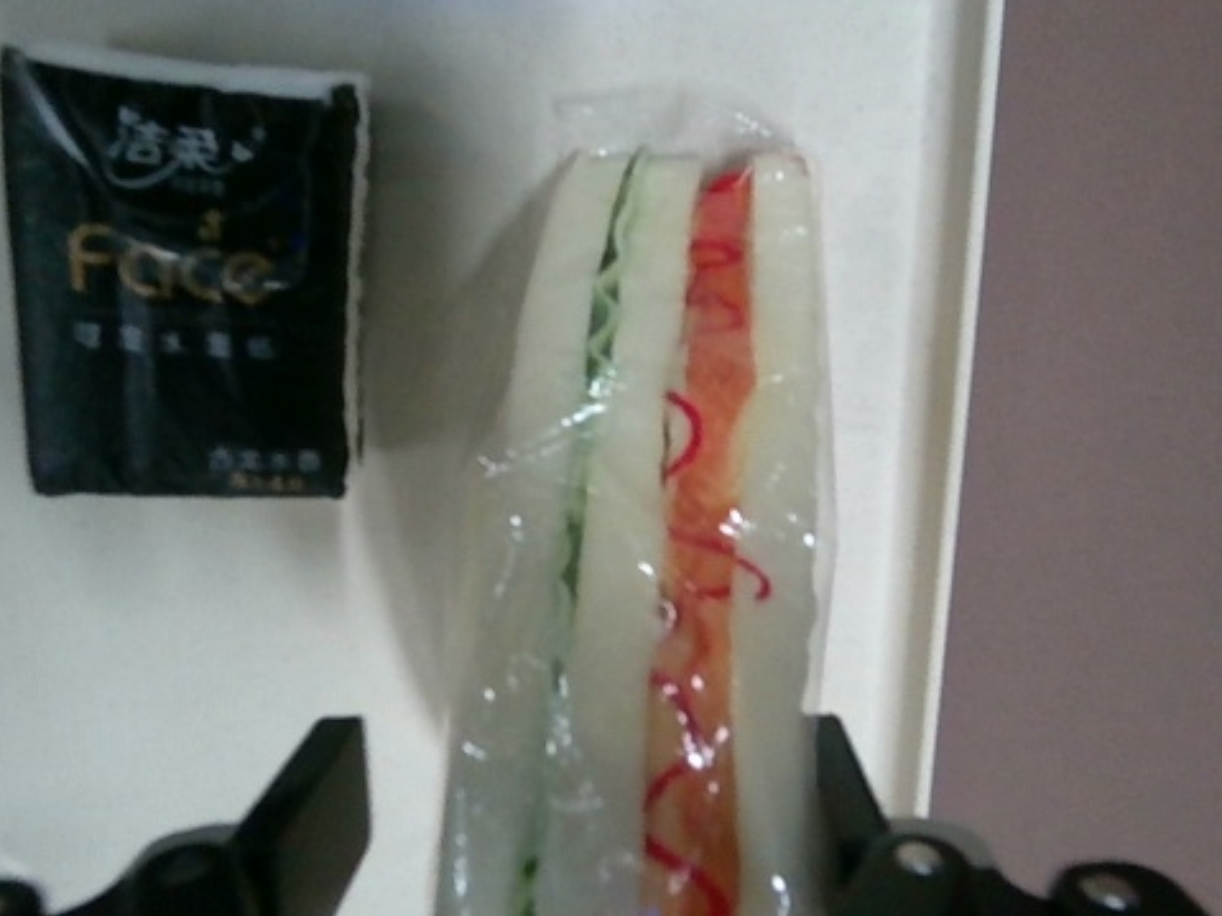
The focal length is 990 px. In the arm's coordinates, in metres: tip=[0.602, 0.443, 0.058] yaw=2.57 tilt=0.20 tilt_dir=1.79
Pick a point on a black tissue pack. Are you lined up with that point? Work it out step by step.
Black tissue pack: at (182, 281)
Spot straight below the gripper: (587, 744)
Offset right in the picture ≈ -0.060 m
Offset up in the picture ≈ 0.072 m
Picture right, in the arm's axes = (cos(yaw), sin(yaw)) = (cos(2.57), sin(2.57)) = (-0.841, 0.541)
Picture up, in the arm's axes = (-sin(yaw), cos(yaw)) = (-0.541, -0.841)
Move = offset right * picture right + offset up * picture up = -0.060 * (-0.841, 0.541) + 0.072 * (-0.541, -0.841) = (0.012, -0.093) m
New position = tip + move = (0.602, 0.443) + (0.012, -0.093) = (0.614, 0.350) m
Length of the move = sqrt(0.012^2 + (-0.093)^2) = 0.094 m
Lined up (within 0.02 m)? 0.094 >= 0.02, so no
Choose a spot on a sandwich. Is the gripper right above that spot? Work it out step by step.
Sandwich: at (651, 611)
Spot straight below the gripper: (587, 744)
Offset right in the picture ≈ 0.009 m
Offset up in the picture ≈ 0.029 m
Picture right, in the arm's axes = (cos(yaw), sin(yaw)) = (cos(2.57), sin(2.57)) = (-0.841, 0.541)
Picture up, in the arm's axes = (-sin(yaw), cos(yaw)) = (-0.541, -0.841)
Move = offset right * picture right + offset up * picture up = 0.009 * (-0.841, 0.541) + 0.029 * (-0.541, -0.841) = (-0.023, -0.020) m
New position = tip + move = (0.602, 0.443) + (-0.023, -0.020) = (0.579, 0.423) m
Length of the move = sqrt((-0.023)^2 + (-0.020)^2) = 0.030 m
Lined up (within 0.02 m)? 0.030 >= 0.02, so no
